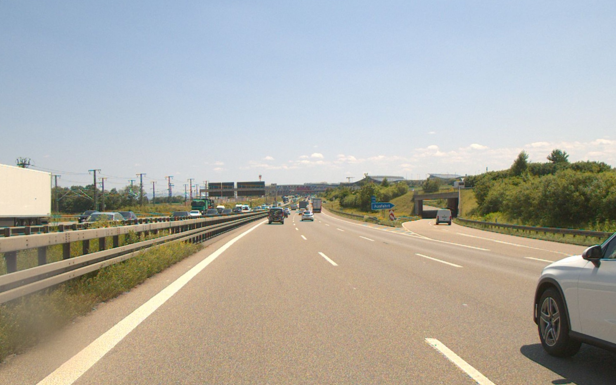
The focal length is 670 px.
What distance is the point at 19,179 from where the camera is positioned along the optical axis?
133ft

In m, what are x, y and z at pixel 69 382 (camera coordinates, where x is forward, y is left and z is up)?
(5.75, 2.10, -1.59)

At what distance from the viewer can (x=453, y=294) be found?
1295 centimetres

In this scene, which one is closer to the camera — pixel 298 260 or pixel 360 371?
pixel 360 371

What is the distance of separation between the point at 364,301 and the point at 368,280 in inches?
143

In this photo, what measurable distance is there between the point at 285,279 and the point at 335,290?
2403 mm

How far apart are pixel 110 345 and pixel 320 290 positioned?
6309mm

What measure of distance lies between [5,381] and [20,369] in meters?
0.50

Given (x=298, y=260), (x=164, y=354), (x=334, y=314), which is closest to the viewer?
(x=164, y=354)

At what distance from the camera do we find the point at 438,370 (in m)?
6.56

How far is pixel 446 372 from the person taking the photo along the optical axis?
6.49 m

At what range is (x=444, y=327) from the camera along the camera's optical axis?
9.14 metres

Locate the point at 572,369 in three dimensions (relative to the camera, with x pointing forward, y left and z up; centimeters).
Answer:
(678, -266, -169)

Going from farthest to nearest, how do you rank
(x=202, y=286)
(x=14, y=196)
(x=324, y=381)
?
(x=14, y=196)
(x=202, y=286)
(x=324, y=381)

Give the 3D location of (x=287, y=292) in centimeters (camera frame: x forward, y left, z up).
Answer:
(1266, 40, -182)

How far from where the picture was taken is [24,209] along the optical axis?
41298 millimetres

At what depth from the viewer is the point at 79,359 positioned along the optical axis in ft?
22.0

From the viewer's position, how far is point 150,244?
1770cm

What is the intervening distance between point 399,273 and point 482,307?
5.93m

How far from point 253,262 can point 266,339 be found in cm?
1186

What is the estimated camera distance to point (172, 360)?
6.75 metres

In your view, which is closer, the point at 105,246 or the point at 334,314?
the point at 334,314

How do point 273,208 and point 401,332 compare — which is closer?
point 401,332
